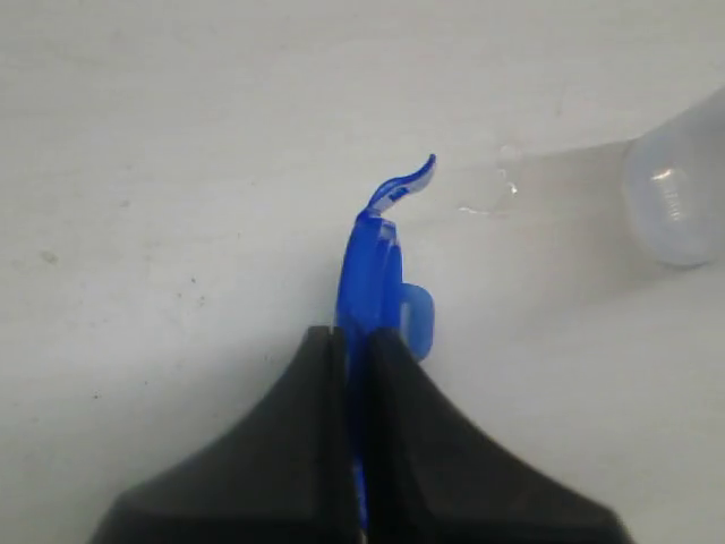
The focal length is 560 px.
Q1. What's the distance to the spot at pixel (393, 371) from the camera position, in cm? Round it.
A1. Maybe 10 centimetres.

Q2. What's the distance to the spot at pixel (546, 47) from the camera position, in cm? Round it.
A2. Maybe 27 centimetres.

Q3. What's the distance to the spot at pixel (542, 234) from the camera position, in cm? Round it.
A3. Maybe 25 centimetres.

